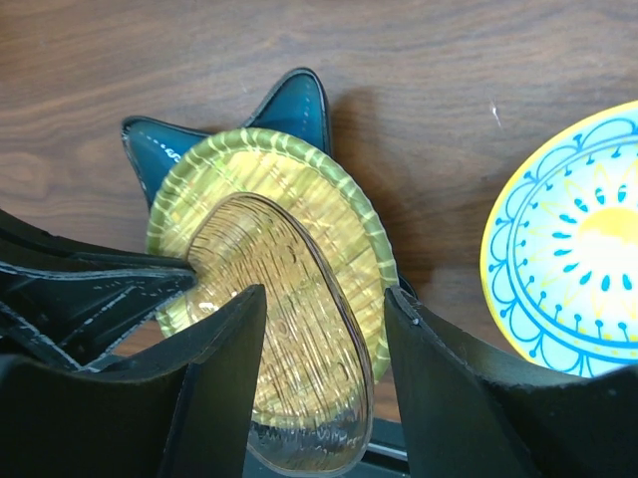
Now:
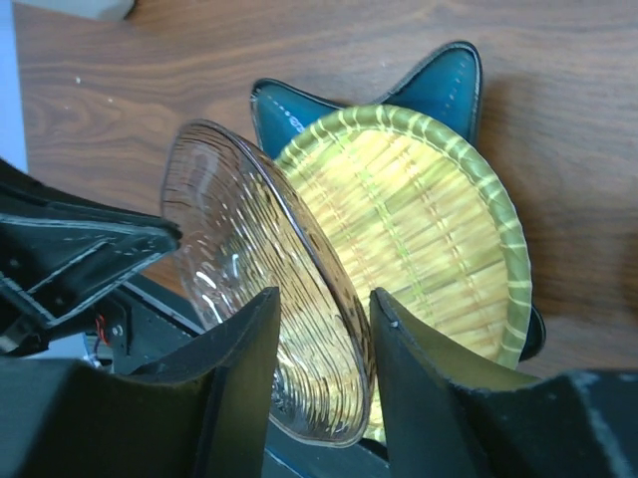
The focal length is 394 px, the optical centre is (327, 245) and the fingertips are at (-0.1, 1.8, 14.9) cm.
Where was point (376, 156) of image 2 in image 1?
[250, 174]
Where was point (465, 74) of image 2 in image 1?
[311, 94]
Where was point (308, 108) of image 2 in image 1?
[181, 138]
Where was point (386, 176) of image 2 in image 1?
[263, 191]
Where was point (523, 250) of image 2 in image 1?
[383, 235]
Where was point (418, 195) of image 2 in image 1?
[293, 203]
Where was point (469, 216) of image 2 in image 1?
[337, 214]
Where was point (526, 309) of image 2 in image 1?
[395, 283]
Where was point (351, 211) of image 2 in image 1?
[239, 227]
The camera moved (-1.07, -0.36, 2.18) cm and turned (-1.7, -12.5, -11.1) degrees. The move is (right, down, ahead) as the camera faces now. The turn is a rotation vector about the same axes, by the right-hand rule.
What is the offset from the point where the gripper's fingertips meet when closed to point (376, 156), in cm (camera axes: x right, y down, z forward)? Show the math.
In image 1: (250, 174)
Lens distortion: small
Without the rotation = (250, 174) rotated by (1.7, 12.5, 11.1) degrees = (352, 158)
Parallax in x = 352 - 376 = -24 px
Pixels from centre = 352 - 327 = 25 px
Depth = (focal length * move right - pixels from centre * move ahead) / parallax = (394 * (-1.07) - 25 * 2.18) / (-24) = (-421.58 - 54.5) / (-24) = -476.08 / (-24) = 19.8 cm
Right of the camera = (x - centre x) * depth / focal length = (376 - 327) * 19.8 / 394 = 2.5 cm
Down from the camera = (y - centre y) * depth / focal length = (156 - 245) * 19.8 / 394 = -4.5 cm
From the fingertips = (right, down, depth) - fingertips = (2.5, -4.5, 19.8) - (-0.1, 1.8, 14.9) = (2.6, -6.3, 4.9) cm
Between the fingers? no
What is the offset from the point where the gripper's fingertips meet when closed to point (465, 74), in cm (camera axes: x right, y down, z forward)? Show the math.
In image 1: (311, 94)
Lens distortion: small
Without the rotation = (311, 94) rotated by (1.7, 12.5, 11.1) degrees = (429, 85)
Parallax in x = 429 - 465 = -36 px
Pixels from centre = 429 - 327 = 102 px
Depth = (focal length * move right - pixels from centre * move ahead) / parallax = (394 * (-1.07) - 102 * 2.18) / (-36) = (-421.58 - 222.36) / (-36) = -643.94 / (-36) = 17.9 cm
Right of the camera = (x - centre x) * depth / focal length = (465 - 327) * 17.9 / 394 = 6.3 cm
Down from the camera = (y - centre y) * depth / focal length = (74 - 245) * 17.9 / 394 = -7.8 cm
From the fingertips = (right, down, depth) - fingertips = (6.3, -7.8, 17.9) - (-0.1, 1.8, 14.9) = (6.4, -9.6, 3.0) cm
Between the fingers? no
